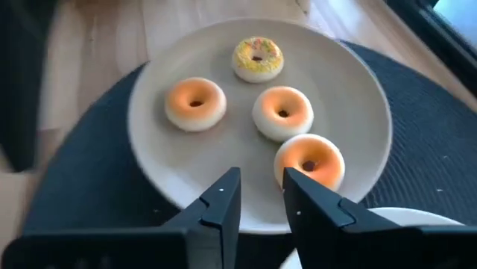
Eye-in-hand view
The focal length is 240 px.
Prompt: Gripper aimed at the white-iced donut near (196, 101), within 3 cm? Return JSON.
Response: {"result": false}

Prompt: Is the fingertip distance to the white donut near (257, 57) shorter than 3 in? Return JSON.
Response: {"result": false}

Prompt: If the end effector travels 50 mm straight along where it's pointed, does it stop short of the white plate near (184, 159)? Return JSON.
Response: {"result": true}

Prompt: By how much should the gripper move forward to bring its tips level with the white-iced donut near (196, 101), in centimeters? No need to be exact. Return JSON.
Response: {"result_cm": 10}

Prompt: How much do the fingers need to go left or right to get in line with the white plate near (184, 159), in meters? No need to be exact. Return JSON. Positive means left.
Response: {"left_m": 0.05}

